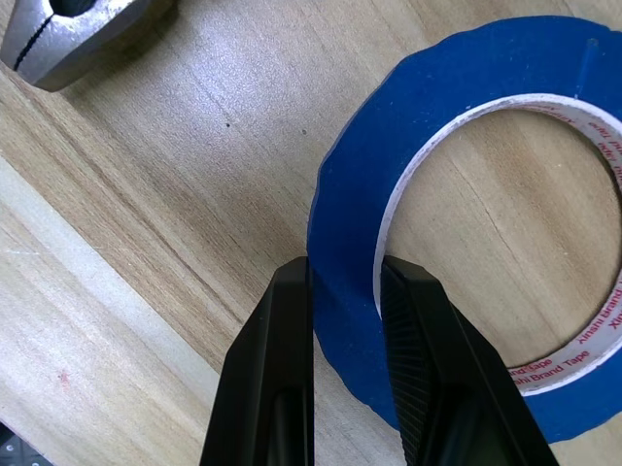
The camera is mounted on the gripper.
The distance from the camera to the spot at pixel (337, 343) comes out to 101 millimeters.
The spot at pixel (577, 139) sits 111 millimeters from the camera.
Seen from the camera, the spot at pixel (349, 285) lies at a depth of 101 millimeters.
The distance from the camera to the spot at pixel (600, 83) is 99 millimeters.
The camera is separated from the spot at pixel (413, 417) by 70 millimeters.
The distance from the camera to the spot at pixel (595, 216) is 116 millimeters.
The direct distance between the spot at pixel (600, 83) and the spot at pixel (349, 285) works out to 84 millimeters.
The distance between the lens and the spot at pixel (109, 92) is 96 millimeters.
